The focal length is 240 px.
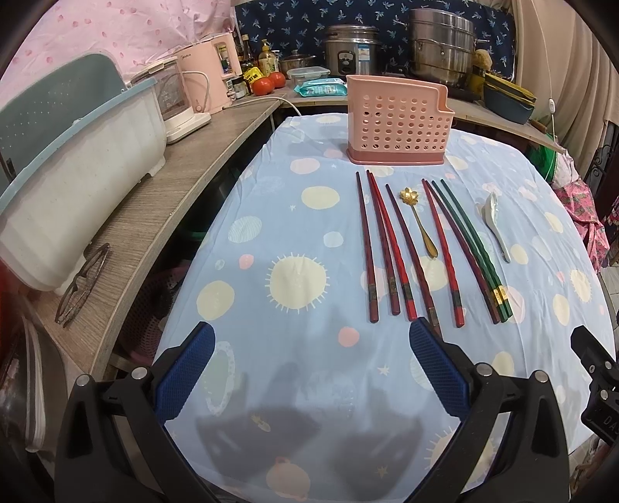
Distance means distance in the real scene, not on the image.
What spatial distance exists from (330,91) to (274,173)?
0.462 meters

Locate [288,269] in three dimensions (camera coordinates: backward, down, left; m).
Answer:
(-0.254, 0.020, 0.023)

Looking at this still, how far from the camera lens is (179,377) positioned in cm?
7.1

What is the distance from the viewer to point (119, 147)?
249 mm

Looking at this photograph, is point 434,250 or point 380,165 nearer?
point 434,250

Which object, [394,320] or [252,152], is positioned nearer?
[394,320]

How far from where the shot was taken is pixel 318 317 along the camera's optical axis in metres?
0.218

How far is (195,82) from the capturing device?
0.481 meters

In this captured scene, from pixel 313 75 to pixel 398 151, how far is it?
1.894ft

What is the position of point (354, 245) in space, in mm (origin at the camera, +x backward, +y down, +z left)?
(-268, -6, -50)

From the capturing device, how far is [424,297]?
0.217 metres

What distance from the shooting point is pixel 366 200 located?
0.315m

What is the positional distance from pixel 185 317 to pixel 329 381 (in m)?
0.164

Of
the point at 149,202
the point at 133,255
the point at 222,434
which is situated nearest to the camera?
the point at 222,434

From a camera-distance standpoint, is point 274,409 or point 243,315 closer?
point 274,409

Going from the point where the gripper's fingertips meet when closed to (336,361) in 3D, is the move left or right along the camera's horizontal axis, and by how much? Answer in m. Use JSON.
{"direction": "right", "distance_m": 0.023}

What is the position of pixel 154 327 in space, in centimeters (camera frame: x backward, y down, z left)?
(-46.2, 18.4, 37.5)

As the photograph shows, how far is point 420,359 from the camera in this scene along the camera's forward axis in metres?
0.096

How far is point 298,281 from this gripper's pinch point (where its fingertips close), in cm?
11.4

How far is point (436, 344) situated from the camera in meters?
0.083

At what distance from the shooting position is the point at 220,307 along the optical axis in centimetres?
23.2

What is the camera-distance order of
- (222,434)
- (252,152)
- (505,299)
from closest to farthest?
(222,434)
(505,299)
(252,152)

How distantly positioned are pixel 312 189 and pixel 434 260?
194mm

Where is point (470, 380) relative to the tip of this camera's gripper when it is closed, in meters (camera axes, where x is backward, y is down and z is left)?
(0.072, 0.010, -0.055)

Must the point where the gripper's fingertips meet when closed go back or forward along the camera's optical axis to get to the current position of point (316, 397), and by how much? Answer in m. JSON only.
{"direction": "forward", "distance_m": 0.041}

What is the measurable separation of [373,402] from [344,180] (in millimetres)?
294

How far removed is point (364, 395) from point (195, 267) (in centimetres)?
23.4
